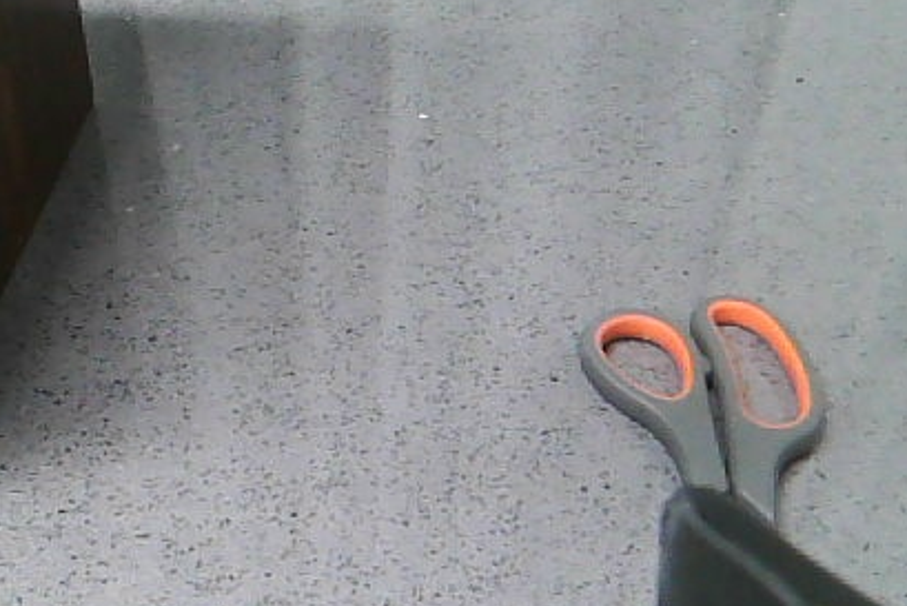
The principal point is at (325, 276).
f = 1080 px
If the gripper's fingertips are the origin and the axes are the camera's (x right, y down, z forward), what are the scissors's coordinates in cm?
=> (13.0, 2.6, 22.7)
